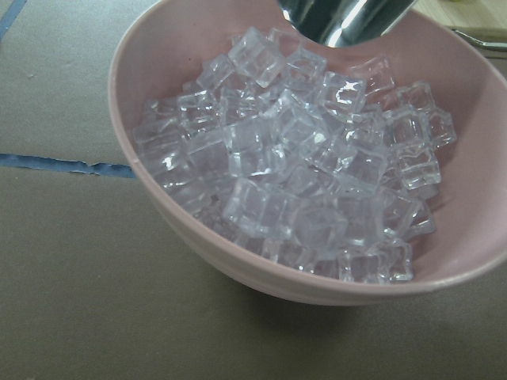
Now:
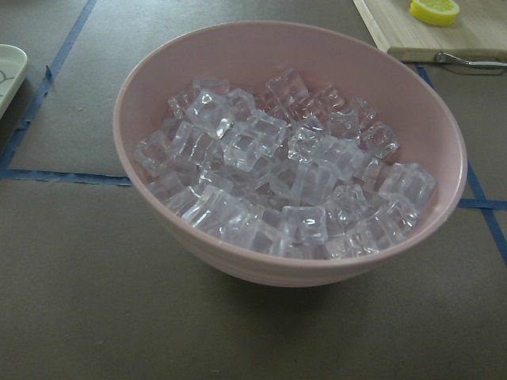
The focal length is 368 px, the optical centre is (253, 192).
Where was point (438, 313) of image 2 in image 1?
[451, 342]
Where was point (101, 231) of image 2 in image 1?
[44, 230]
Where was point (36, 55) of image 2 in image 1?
out of view
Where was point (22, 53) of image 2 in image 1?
out of view
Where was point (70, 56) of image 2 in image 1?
[23, 12]
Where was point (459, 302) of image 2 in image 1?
[475, 328]
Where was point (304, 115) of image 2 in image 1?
moved
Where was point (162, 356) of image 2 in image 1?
out of view
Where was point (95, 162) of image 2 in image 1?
[44, 142]
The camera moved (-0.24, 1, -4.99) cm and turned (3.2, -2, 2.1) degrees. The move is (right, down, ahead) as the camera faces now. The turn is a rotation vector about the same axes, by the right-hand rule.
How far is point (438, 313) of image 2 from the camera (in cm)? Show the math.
In image 1: (451, 342)
Lens distortion: small
Corrected for the turn = (451, 342) rotated by (-3.2, 2, -2.1) degrees = (479, 362)
Shift in y = 362 - 313 = 49 px
Pixels from centre = 362 - 192 = 170 px
Depth = (focal length * move down - pixels from centre * move ahead) / shift = (368 * 1 - 170 * (-4.99)) / 49 = (368 - (-848.3)) / 49 = 1216.3 / 49 = 24.8 cm
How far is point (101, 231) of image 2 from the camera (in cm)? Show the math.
In image 1: (44, 230)
Lens distortion: small
Corrected for the turn = (44, 230) rotated by (-3.2, 2, -2.1) degrees = (61, 257)
Shift in x = 61 - 101 = -40 px
Pixels from centre = 61 - 253 = -192 px
Depth = (focal length * move right - pixels from centre * move ahead) / shift = (368 * (-0.24) - (-192) * (-4.99)) / (-40) = (-88.32 - 958.08) / (-40) = -1046.4 / (-40) = 26.2 cm
